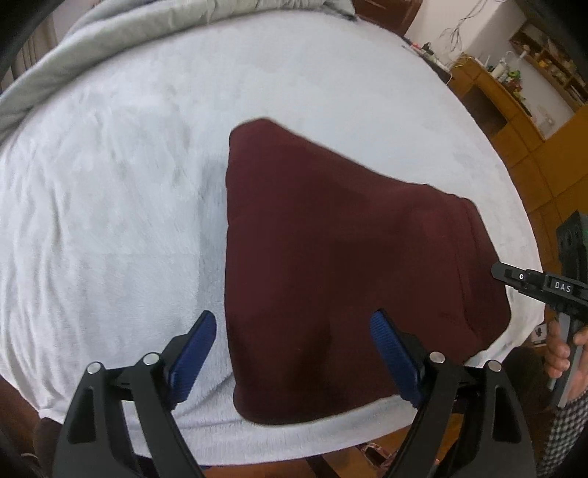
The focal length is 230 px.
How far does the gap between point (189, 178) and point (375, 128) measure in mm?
335

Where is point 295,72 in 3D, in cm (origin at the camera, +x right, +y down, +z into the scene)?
(0.3, -38.1, 38.2)

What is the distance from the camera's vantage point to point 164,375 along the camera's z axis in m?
0.064

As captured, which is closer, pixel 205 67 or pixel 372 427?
pixel 372 427

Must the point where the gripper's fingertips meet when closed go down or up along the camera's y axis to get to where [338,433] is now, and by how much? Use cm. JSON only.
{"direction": "down", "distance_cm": 15.3}

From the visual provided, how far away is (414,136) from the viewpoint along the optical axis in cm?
39.2

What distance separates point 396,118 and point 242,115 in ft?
1.104

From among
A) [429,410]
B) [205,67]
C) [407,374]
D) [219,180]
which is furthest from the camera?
[205,67]

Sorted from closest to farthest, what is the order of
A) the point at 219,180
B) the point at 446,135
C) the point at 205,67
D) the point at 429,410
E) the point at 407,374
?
the point at 429,410
the point at 407,374
the point at 219,180
the point at 205,67
the point at 446,135

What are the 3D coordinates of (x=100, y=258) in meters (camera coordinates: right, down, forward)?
(-0.189, 0.009, 0.161)

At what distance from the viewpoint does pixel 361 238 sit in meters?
0.176

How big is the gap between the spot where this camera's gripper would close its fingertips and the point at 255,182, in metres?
0.102

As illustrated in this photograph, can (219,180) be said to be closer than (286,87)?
Yes

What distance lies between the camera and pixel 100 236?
0.551ft

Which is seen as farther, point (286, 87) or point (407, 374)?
point (286, 87)

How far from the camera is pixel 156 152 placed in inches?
8.78

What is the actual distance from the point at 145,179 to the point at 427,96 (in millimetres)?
835

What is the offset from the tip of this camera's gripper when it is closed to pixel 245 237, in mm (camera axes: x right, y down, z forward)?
(-35, -43, 30)

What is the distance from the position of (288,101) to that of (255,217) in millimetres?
284

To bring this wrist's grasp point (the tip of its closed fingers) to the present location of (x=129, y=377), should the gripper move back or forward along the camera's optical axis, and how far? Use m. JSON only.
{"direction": "back", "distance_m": 0.077}

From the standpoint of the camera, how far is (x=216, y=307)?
0.179 m

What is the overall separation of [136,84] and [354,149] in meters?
0.428

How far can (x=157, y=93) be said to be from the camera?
267 mm

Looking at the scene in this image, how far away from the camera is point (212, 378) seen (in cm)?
15.7

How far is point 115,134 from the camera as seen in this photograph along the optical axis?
0.216 meters

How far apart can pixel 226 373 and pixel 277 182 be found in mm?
160

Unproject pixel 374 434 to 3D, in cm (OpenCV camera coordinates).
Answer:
(9.0, 20.6, 17.7)
